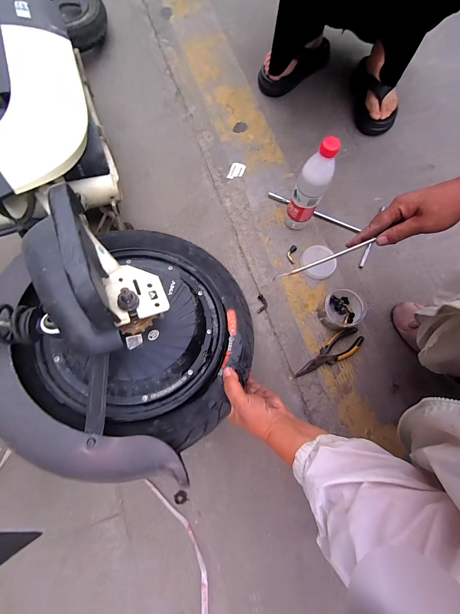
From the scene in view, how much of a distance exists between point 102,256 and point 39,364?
0.541 ft

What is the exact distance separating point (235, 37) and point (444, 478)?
1138mm

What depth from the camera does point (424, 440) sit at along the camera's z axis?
1.005 ft

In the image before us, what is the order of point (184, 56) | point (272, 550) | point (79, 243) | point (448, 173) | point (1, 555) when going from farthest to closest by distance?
point (184, 56) → point (448, 173) → point (272, 550) → point (1, 555) → point (79, 243)

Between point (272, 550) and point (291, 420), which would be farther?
point (272, 550)

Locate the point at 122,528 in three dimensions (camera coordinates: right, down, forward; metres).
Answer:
(-0.204, 0.419, 0.503)

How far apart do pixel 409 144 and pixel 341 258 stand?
413 mm

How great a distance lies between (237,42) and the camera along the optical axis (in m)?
0.797

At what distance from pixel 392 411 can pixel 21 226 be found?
0.792 metres

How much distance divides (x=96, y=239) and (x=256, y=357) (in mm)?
383

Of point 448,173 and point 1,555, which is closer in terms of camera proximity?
point 1,555

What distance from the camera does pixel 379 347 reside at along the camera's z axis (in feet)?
1.966

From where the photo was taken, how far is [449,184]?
33.7cm

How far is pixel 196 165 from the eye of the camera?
0.714m

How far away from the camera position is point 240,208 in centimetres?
67.9

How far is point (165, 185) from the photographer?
0.698 meters

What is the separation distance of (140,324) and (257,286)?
13.16 inches

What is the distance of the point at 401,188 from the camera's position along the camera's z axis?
698 mm

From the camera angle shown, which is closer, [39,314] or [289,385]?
[39,314]

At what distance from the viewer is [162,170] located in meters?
0.705

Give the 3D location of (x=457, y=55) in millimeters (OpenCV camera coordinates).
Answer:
(725, -801, 847)

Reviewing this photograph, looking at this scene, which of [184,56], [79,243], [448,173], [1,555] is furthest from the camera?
[184,56]

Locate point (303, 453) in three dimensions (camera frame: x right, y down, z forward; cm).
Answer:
(8.9, 17.8, 32.3)
